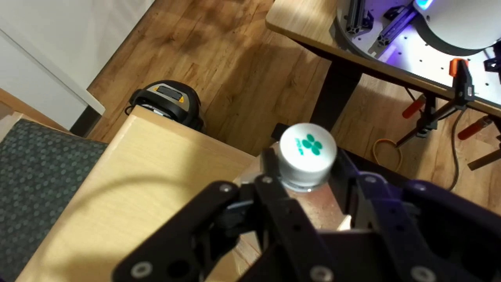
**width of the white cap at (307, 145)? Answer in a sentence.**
The white cap at (307, 145) has a width of 0.030 m.

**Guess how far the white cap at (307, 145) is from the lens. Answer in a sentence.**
The distance from the camera to the white cap at (307, 145) is 0.154 m.

